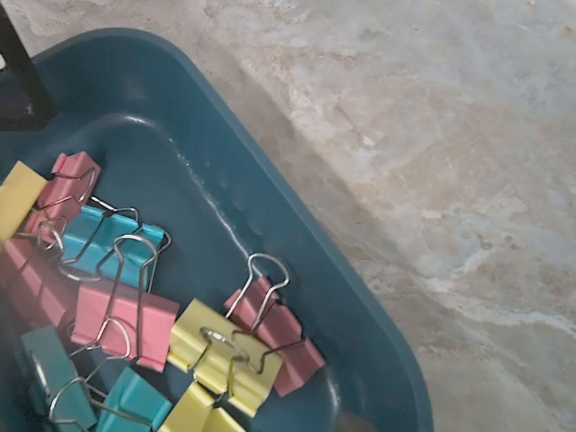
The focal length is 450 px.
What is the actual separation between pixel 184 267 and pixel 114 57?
121mm

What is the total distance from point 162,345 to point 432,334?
0.145m

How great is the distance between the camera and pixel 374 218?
294 mm

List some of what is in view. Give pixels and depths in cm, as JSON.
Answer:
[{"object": "binder clips", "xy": [127, 323], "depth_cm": 22.9}, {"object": "glossy rounded storage box", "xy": [365, 309], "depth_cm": 20.4}]

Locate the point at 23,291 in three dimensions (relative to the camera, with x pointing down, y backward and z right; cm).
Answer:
(4.0, -22.5, -14.5)

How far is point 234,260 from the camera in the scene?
26.3 centimetres

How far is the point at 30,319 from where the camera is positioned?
0.226 metres

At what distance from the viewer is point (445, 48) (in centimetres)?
34.8

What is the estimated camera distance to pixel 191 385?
22.4 centimetres

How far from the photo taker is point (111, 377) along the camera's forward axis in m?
0.229

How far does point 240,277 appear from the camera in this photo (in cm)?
26.1

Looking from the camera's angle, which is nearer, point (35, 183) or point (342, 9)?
point (35, 183)

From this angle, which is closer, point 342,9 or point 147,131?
point 147,131

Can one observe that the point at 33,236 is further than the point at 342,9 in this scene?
No

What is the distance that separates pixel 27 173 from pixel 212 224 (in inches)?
4.46

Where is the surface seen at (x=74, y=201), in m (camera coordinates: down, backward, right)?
(-0.007, -0.244, -0.125)

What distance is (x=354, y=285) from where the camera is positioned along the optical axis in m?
0.204

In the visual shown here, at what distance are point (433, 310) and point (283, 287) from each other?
0.087m
